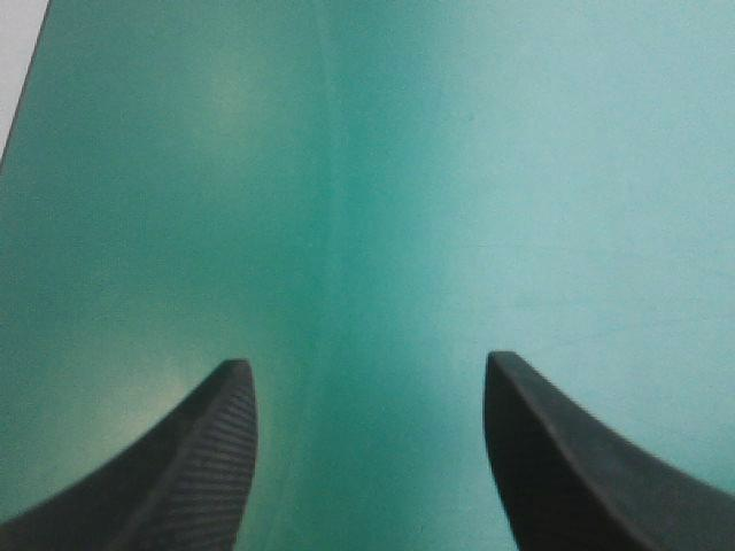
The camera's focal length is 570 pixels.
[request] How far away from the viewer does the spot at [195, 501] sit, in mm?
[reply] 85mm or so.
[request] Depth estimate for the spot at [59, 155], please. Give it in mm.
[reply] That's 334mm.
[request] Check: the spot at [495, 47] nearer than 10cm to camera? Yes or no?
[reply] No
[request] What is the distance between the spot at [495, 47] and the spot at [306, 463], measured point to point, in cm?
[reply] Estimated: 25.1cm.
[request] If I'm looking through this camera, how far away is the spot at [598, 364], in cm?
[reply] Roughly 28.4cm.
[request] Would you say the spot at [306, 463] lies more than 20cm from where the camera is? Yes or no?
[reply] Yes
